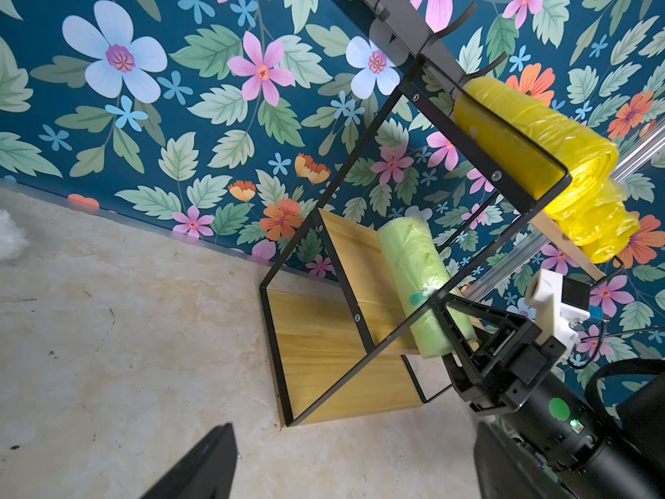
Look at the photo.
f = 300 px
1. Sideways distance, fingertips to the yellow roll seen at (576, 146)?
Right: 15.0 centimetres
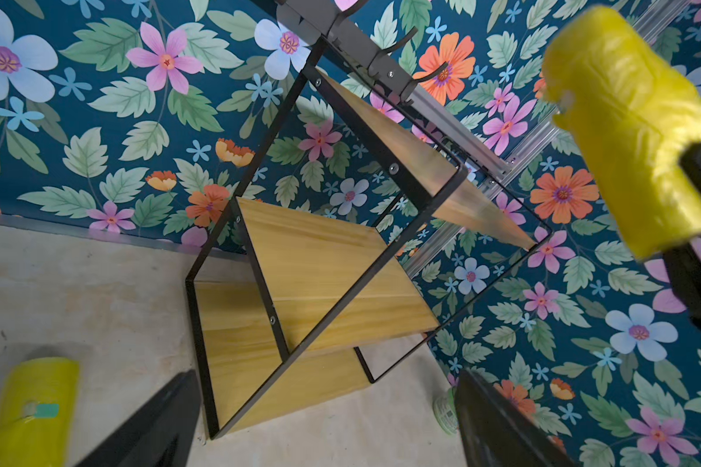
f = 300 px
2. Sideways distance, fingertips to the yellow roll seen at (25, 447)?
Left: 23.2 centimetres
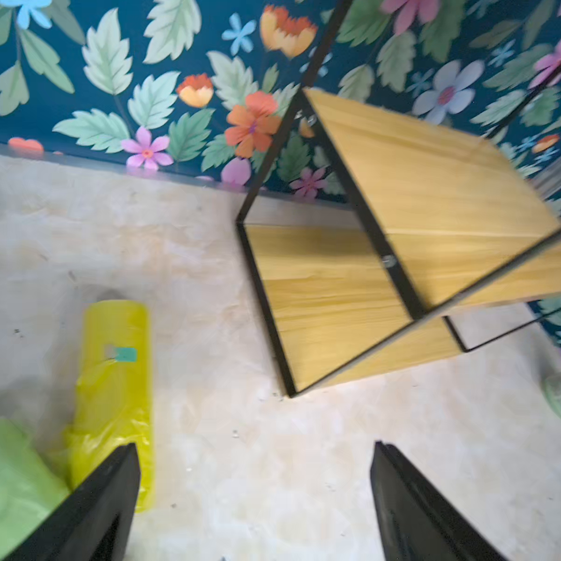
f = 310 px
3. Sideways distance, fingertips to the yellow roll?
Left: 9.8 centimetres
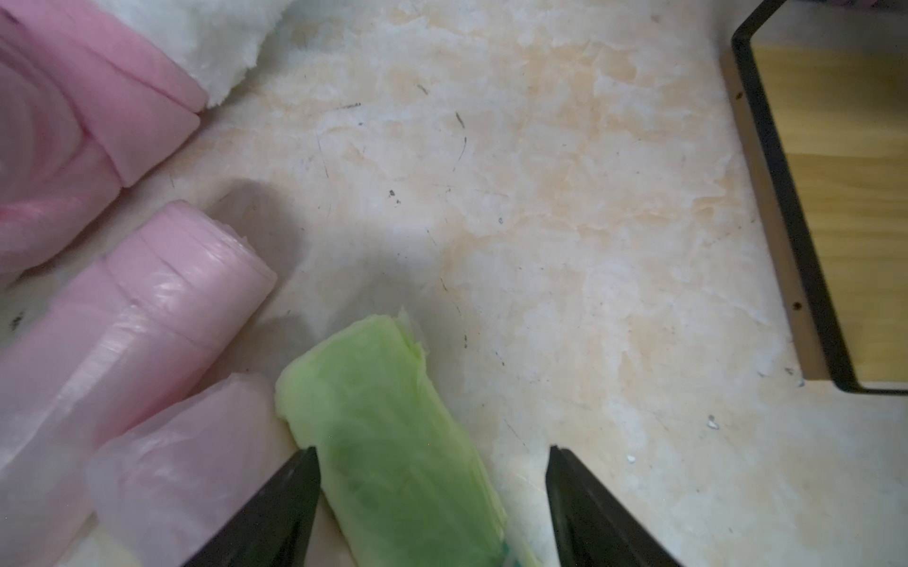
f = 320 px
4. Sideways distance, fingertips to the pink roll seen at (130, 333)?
Left: 11.0 centimetres
